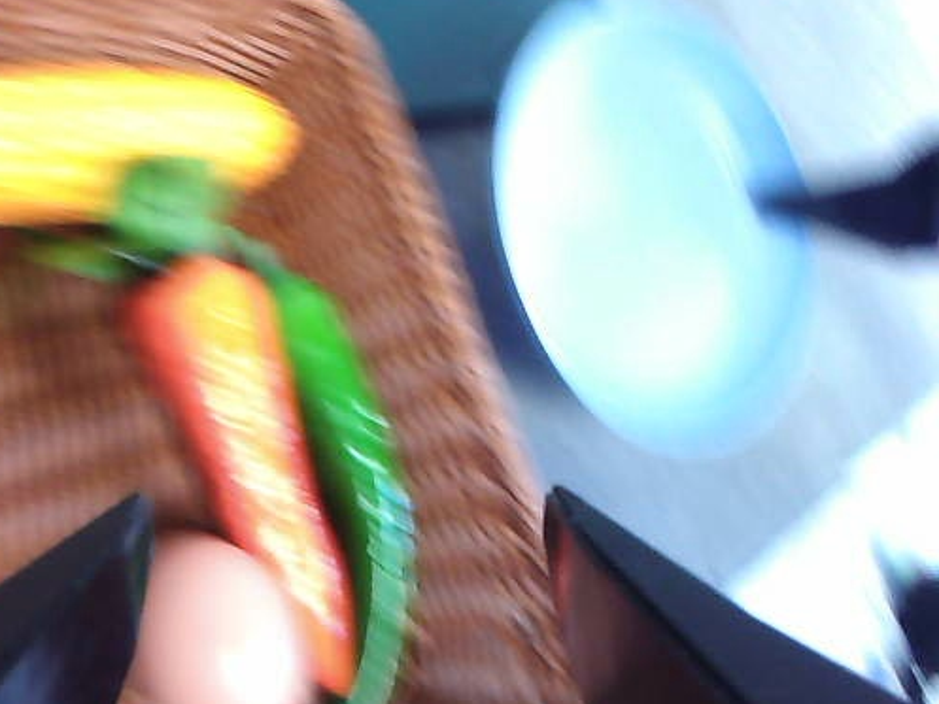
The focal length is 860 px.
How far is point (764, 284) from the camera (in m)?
0.491
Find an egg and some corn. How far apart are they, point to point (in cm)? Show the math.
Egg: at (220, 657), depth ≈ 22.7 cm
Corn: at (16, 146), depth ≈ 23.7 cm
Offset across the image ≈ 14.8 cm
Depth offset = 23.7 - 22.7 = 1.0 cm
Straight-line distance = sqrt(offset across the image^2 + depth offset^2) = sqrt(14.8^2 + 1.0^2) = 14.8 cm
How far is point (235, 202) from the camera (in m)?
0.328
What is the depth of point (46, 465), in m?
0.259
